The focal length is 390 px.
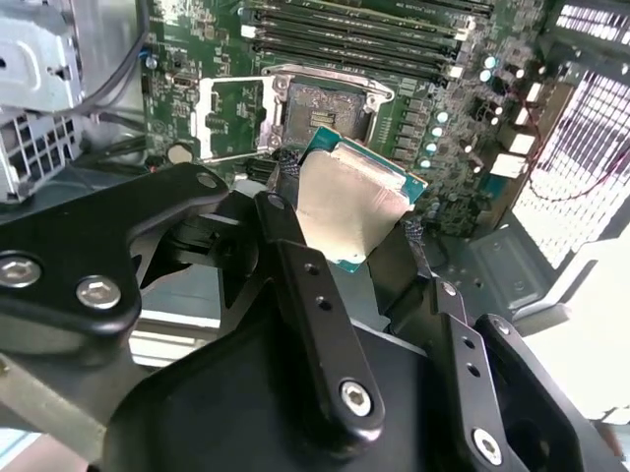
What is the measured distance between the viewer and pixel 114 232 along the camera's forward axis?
0.07 meters

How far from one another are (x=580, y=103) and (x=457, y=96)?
82mm

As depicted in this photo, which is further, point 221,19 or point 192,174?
point 221,19

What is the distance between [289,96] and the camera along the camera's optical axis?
0.981 feet

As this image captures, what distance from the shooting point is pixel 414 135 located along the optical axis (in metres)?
0.32

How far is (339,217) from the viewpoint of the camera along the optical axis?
15.1cm

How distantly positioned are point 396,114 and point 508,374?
24.8 cm

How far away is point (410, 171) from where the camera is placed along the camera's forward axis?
33.8cm

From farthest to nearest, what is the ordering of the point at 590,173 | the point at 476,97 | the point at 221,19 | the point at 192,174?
the point at 476,97, the point at 221,19, the point at 590,173, the point at 192,174

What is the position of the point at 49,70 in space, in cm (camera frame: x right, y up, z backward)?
(-14.9, 9.3, -21.9)

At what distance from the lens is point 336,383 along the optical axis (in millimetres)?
62

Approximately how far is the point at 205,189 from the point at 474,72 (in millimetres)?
264

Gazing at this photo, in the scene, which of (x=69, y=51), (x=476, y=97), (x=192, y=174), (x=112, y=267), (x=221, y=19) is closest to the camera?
(x=112, y=267)

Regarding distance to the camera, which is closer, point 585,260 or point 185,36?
point 585,260

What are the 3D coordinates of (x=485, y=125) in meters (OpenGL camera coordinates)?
(0.139, 0.088, -0.313)

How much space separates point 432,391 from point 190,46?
29.0 cm

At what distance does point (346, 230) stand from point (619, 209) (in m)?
0.16

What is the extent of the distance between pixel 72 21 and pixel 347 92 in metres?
0.21

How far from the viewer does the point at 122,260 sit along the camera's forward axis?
0.07 m

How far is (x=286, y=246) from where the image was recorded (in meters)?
0.09

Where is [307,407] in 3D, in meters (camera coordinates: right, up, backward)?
(-0.001, -0.027, -0.061)

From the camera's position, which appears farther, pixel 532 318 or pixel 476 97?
pixel 476 97

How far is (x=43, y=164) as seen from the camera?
11.64 inches
